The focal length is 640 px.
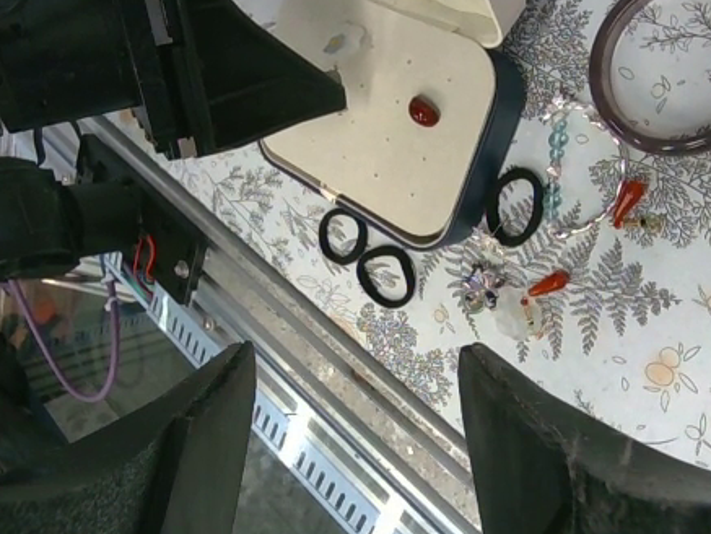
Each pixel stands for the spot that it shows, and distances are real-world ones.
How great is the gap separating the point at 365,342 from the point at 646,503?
0.371 metres

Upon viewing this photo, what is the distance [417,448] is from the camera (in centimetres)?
40.8

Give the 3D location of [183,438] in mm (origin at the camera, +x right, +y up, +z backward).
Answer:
(-24, -24, -90)

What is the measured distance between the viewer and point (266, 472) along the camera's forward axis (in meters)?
0.518

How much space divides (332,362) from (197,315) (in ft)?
0.514

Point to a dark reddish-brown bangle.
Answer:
(693,57)

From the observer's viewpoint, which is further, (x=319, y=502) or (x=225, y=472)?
(x=319, y=502)

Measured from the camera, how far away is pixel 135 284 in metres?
0.604

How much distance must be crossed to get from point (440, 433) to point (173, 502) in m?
0.326

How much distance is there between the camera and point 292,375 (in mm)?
476

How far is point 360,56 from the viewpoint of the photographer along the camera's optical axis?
0.341 m

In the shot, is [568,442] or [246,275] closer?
[568,442]

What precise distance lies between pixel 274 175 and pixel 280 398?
16.9 cm

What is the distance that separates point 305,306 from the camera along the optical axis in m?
0.455

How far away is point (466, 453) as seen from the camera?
0.383 m

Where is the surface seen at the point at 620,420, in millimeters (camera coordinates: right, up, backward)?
(133, -77, -316)

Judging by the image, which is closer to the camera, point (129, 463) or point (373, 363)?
point (129, 463)

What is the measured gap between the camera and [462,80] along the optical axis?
303mm
